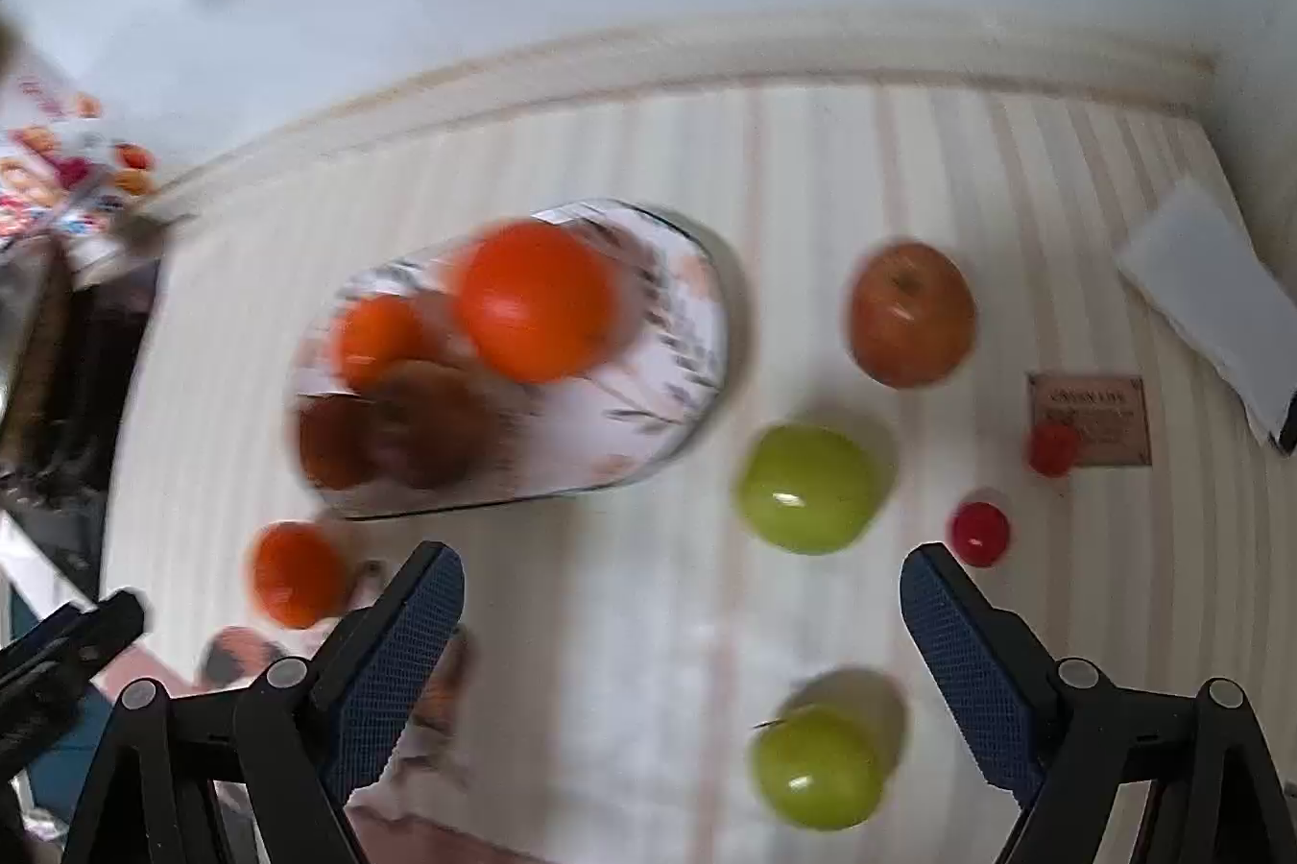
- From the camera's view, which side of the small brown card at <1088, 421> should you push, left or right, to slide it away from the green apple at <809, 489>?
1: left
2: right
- 1
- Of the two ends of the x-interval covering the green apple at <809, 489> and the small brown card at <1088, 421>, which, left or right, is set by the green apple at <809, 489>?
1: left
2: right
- 1
